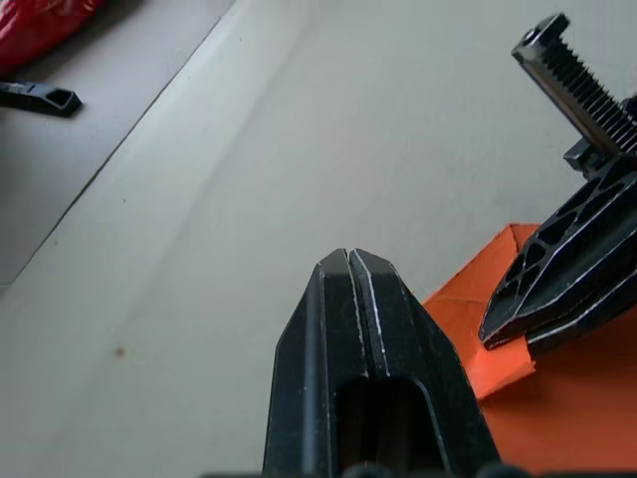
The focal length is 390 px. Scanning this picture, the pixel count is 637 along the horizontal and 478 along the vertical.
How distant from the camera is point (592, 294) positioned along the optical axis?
11.7 cm

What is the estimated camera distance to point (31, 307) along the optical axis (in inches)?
6.09

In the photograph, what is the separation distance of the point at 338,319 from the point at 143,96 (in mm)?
197

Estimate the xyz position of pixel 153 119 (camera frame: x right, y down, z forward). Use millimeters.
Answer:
(-91, -65, 213)

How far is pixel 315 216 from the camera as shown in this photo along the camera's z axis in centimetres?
17.4

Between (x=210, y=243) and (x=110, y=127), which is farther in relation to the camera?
(x=110, y=127)

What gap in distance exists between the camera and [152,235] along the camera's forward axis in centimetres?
17.1

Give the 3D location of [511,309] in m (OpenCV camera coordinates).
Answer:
(0.062, 0.023, 0.126)

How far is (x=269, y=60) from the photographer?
23.4cm

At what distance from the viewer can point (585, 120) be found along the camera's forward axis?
127mm

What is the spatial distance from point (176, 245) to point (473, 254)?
0.123 metres

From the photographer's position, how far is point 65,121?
0.210 metres

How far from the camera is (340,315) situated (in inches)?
2.60

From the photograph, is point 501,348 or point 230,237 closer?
point 501,348

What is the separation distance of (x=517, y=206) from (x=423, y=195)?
0.041 meters

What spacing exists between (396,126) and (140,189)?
129 millimetres

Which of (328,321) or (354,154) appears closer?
(328,321)
